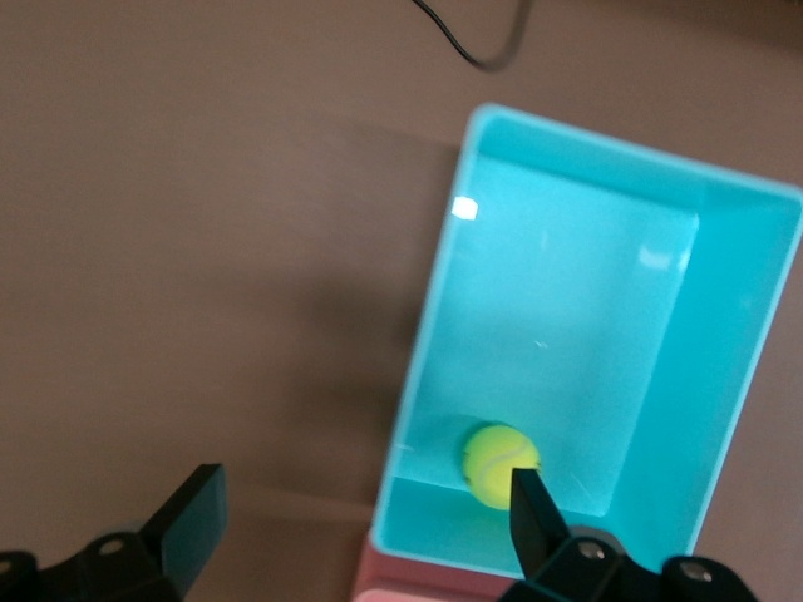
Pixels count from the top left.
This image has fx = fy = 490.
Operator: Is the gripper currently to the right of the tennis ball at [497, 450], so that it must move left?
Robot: No
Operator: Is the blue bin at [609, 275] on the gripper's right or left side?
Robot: In the photo, the blue bin at [609, 275] is found to the right of the gripper.
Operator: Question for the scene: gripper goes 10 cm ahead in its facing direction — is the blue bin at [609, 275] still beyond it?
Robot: Yes
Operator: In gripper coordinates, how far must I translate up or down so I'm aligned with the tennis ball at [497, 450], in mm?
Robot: The TCP, moving up or down in the tool frame to center on the tennis ball at [497, 450], needs to go 90 mm down.
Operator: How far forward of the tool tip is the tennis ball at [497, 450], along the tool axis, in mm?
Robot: Depth-wise, along the approach, the tennis ball at [497, 450] lies in front of the fingers by 227 mm.
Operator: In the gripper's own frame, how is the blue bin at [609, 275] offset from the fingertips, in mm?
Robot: The fingertips will meet the blue bin at [609, 275] after a gripper-frame move of 196 mm right, 53 mm up and 275 mm forward.
